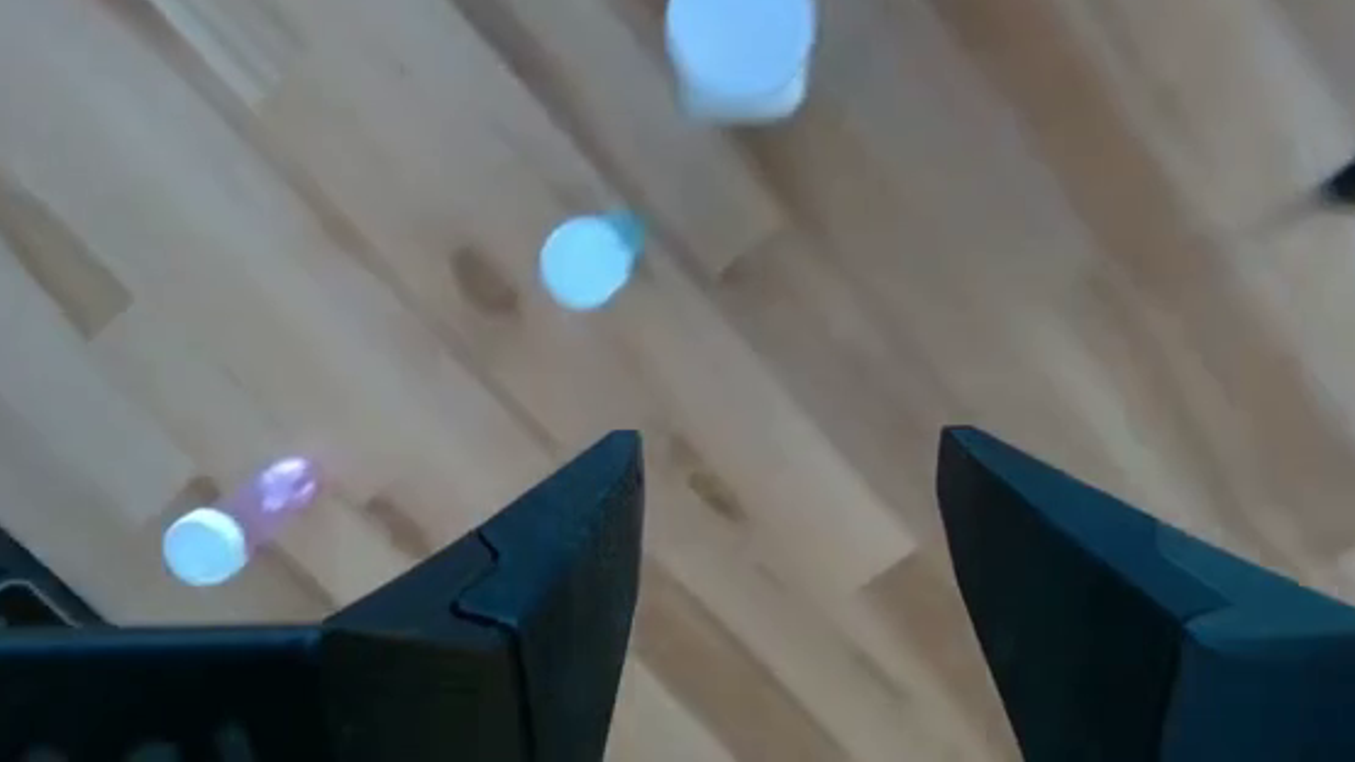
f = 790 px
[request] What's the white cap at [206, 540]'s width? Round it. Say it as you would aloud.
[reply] One inch
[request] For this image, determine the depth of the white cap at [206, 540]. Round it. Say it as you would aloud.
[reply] Eleven inches
